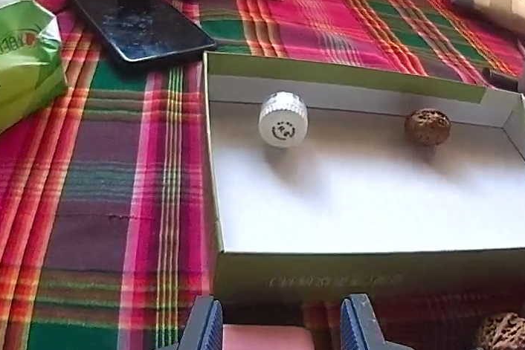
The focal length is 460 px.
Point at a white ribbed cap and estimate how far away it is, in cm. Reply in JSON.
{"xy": [282, 119], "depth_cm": 24.6}
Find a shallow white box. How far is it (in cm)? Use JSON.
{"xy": [400, 260], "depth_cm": 17.7}
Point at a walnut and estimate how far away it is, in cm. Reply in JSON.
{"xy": [427, 124], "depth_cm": 27.3}
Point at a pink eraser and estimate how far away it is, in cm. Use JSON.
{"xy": [266, 347], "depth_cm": 15.2}
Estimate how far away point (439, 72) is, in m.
0.38
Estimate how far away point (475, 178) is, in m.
0.28
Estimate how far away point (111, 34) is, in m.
0.30
